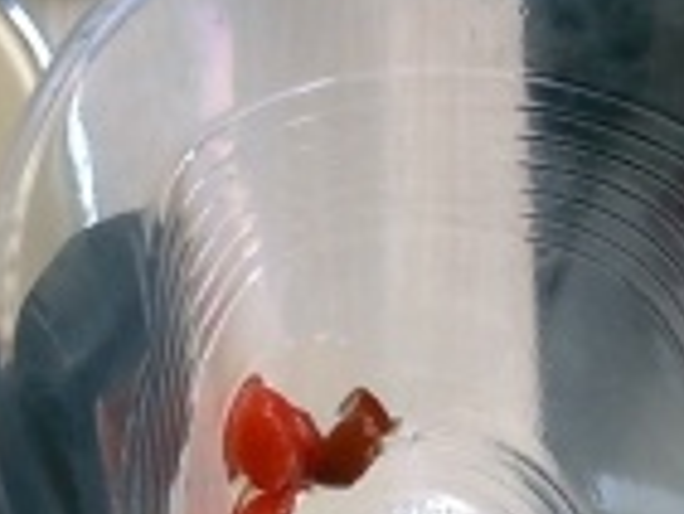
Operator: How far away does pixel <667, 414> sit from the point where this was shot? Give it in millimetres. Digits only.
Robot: 130
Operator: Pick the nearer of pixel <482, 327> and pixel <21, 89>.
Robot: pixel <482, 327>
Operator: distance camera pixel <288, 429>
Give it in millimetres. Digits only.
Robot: 138
